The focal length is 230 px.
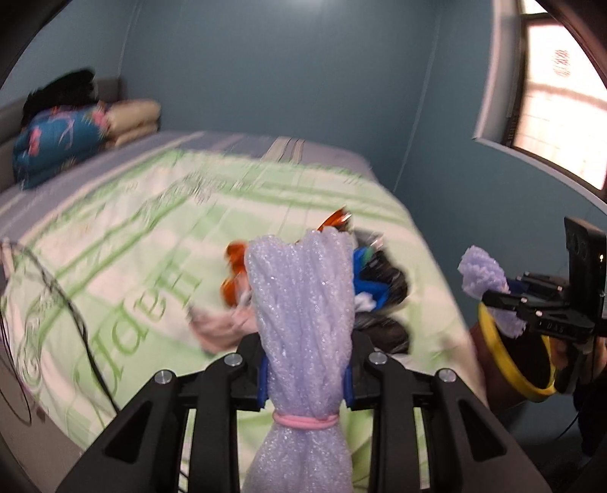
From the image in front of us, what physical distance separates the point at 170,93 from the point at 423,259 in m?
2.145

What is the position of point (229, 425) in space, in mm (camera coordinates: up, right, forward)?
(-45, -20, 48)

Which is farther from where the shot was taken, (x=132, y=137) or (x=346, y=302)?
(x=132, y=137)

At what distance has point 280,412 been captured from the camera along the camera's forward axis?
2.88 inches

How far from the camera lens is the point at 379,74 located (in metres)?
1.210

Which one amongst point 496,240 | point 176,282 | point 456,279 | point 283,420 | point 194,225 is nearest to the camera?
point 283,420

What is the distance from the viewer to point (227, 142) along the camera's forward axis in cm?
124.0

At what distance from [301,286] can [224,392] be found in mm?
48

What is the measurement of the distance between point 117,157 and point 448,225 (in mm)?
1744

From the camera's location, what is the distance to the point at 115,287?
0.262 meters

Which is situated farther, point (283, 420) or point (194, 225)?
point (194, 225)

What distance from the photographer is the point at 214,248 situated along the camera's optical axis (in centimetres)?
38.5

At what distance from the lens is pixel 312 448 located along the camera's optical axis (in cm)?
6.4

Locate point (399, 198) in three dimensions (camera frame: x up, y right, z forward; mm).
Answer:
(437, 720, 1603)

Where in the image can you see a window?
(558, 106)

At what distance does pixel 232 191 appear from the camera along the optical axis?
1.885ft

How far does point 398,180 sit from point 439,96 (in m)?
0.761

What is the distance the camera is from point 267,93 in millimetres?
1383
